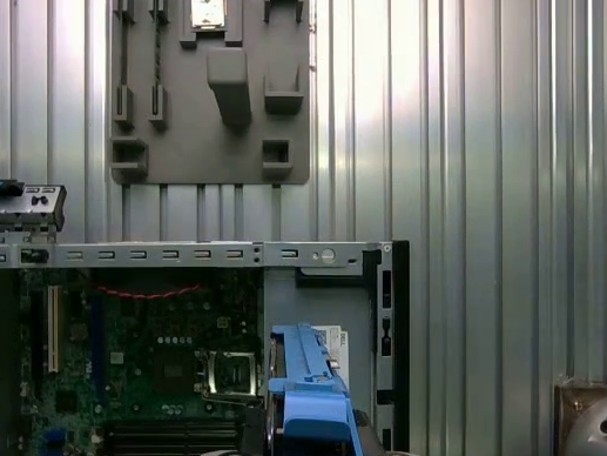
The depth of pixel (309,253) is 32.0 cm.
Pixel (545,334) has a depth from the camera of 51.1 cm.
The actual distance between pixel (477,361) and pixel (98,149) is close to 46.5 cm.
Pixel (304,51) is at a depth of 49.9 cm.
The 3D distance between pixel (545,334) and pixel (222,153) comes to 39.8 cm.
